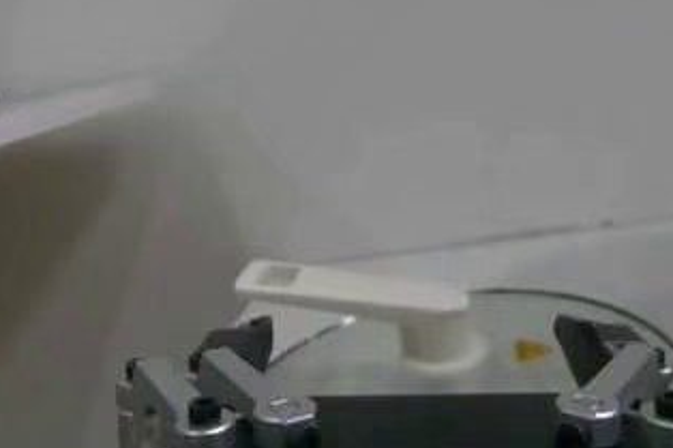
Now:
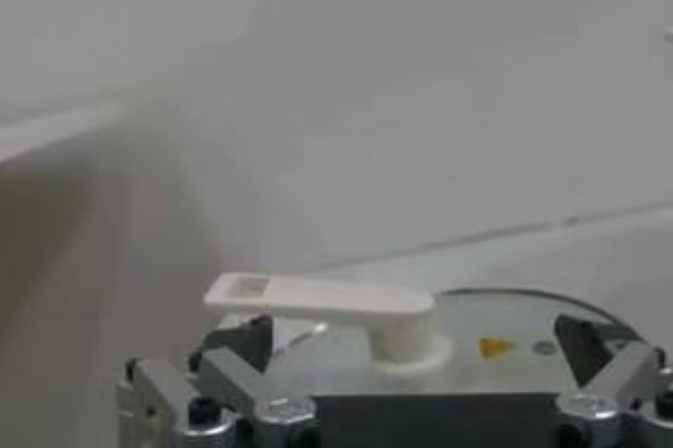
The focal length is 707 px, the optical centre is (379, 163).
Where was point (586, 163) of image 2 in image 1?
[621, 166]
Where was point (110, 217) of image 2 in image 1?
[135, 198]
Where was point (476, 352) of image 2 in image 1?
[512, 353]
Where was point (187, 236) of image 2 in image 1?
[211, 221]
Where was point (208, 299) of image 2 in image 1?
[238, 286]
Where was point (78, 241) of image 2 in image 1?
[101, 220]
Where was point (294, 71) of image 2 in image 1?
[328, 58]
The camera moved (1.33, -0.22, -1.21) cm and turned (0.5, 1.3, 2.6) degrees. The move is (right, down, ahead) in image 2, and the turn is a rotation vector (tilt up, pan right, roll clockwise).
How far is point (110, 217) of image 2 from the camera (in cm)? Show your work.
Same point in image 1: (135, 198)
Lens distortion: small
Corrected for the turn = (135, 198) rotated by (-0.5, -1.3, -2.6) degrees = (119, 216)
Shift in x = 119 - 110 = 9 px, too small to triangulate
Depth ~ 74.0 cm
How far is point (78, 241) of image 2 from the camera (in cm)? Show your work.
Same point in image 1: (101, 220)
Lens distortion: small
Corrected for the turn = (101, 220) rotated by (-0.5, -1.3, -2.6) degrees = (85, 240)
Shift in x = 85 - 78 = 7 px, too small to triangulate
Depth ~ 75.0 cm
